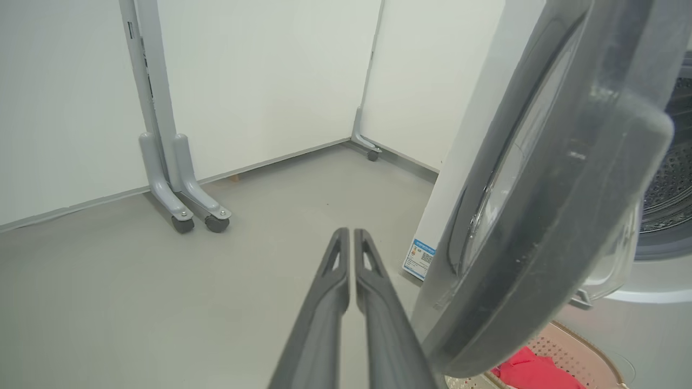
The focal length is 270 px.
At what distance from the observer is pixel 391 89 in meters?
1.15

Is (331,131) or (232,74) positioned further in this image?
(331,131)

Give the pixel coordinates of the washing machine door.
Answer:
[567,179]

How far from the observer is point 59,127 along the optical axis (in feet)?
1.76

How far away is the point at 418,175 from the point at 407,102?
326mm

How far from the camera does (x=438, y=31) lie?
95.1 centimetres

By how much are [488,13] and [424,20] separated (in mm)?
229

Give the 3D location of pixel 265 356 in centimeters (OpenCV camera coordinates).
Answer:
(-14.7, 26.0, 45.6)

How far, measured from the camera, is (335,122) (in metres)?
1.20

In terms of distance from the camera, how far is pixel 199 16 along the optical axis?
24.52 inches

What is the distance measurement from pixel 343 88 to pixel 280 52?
0.35m

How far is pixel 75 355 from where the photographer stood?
0.38m

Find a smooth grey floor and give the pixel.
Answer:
(108, 302)

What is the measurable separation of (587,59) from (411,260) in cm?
65.3

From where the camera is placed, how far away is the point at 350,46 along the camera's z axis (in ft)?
3.43

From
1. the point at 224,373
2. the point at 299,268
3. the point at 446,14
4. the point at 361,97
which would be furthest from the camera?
the point at 361,97

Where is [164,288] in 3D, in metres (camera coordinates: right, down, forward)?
(-0.359, 0.155, 0.499)

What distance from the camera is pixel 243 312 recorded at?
19.88 inches

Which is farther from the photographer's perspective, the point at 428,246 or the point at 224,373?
the point at 428,246
